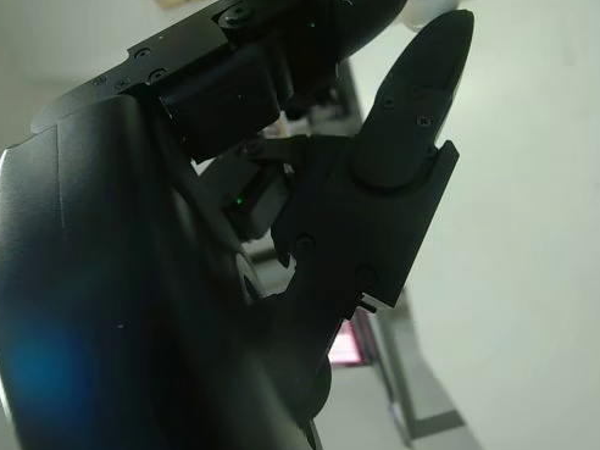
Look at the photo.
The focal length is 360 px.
- Guess how far pixel (584, 443) is from the lens. I need it in metres.
- 0.311 meters
- What's the depth of pixel (532, 381) in this frame, in metres?
- 0.361 meters
- Of pixel (496, 100) and pixel (575, 42), which lies nearer to the camera?
- pixel (575, 42)
- Tell me if pixel (576, 412) is farther away than pixel (594, 338). Reply YES or NO.
- YES
